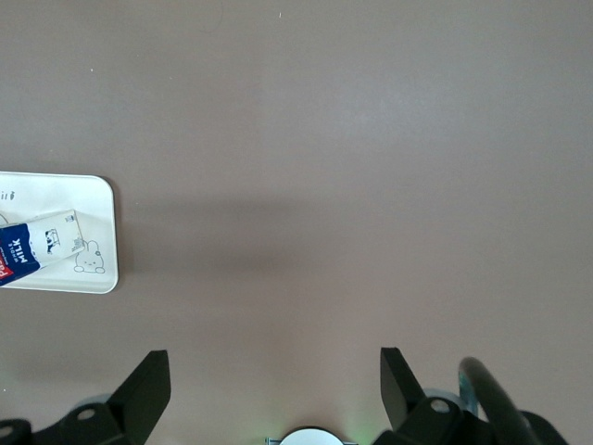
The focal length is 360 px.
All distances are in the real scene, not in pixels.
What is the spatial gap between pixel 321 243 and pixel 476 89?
0.35 meters

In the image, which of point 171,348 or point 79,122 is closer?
point 79,122

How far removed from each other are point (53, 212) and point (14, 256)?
0.15 meters

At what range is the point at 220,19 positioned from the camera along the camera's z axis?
1.865 ft

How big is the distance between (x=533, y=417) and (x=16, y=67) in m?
0.81

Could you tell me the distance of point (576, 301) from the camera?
0.63 meters

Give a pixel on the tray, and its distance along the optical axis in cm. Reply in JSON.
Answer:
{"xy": [96, 199], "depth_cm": 63.4}

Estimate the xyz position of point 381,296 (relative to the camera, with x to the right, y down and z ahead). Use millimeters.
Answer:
(148, 130, 644)

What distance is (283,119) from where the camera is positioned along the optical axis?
1.947 feet

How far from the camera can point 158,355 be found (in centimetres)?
14.1

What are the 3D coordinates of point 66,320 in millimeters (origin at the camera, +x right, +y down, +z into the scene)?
(-451, 187, 689)

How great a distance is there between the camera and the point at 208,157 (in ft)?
2.01

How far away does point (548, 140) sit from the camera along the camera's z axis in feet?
1.89

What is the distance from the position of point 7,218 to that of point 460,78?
825mm

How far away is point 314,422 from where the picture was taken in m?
0.70

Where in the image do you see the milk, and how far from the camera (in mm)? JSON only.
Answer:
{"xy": [38, 243], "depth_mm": 556}

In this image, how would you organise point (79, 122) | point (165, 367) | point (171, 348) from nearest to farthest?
point (165, 367)
point (79, 122)
point (171, 348)

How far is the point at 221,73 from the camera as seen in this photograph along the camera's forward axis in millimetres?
585
